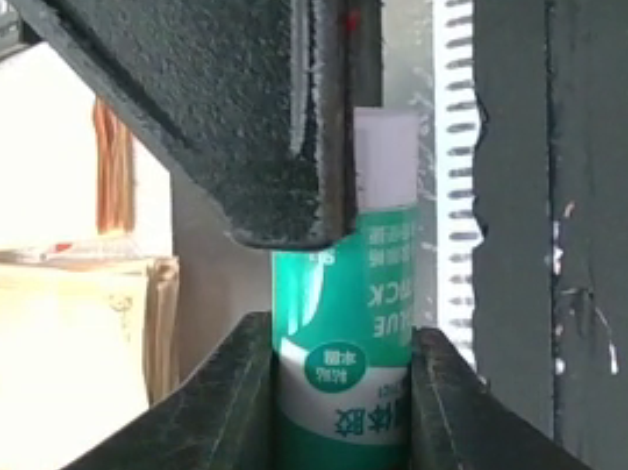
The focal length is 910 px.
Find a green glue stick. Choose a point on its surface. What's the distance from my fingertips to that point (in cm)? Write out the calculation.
Where the fingertips would meet: at (342, 344), depth: about 14.9 cm
Green glue stick: at (343, 298), depth: about 11.6 cm
Ahead = object depth - fingertip depth = 11.6 - 14.9 = -3.3 cm
Right of the fingertips: about 0.1 cm
Down from the fingertips: about -1.0 cm
Straight-line distance = sqrt(ahead^2 + right^2 + down^2) = sqrt((-3.3)^2 + 0.1^2 + (-1.0)^2) = 3.4 cm
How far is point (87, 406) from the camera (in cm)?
62.1
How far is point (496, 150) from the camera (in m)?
0.448
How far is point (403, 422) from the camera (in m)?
0.125
